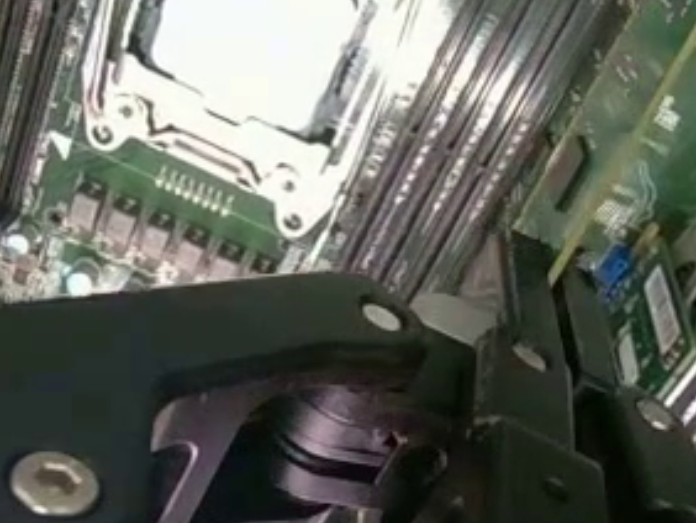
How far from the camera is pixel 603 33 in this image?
243 mm

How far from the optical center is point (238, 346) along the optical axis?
0.098 m

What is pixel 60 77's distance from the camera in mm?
274

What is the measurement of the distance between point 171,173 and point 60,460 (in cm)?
21.2

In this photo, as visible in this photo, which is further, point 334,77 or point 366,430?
point 334,77

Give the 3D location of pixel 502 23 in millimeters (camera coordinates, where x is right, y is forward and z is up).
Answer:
(39, 246, 59)

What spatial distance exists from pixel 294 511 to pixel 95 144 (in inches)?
7.67

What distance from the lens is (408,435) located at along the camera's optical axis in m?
0.114

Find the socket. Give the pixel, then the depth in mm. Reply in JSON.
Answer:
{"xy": [257, 20], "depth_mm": 250}

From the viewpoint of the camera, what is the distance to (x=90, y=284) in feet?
0.974

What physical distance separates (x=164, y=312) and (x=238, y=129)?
0.172m

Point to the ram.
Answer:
(670, 77)

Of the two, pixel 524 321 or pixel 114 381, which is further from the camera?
pixel 524 321

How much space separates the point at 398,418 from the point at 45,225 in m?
0.208

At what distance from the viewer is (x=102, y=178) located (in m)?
0.286

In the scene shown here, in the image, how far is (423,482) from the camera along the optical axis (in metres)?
0.113

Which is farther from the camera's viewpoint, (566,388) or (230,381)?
(566,388)

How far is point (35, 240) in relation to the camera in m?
0.298

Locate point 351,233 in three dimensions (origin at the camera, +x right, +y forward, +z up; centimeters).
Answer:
(0.2, 28.0, 0.8)
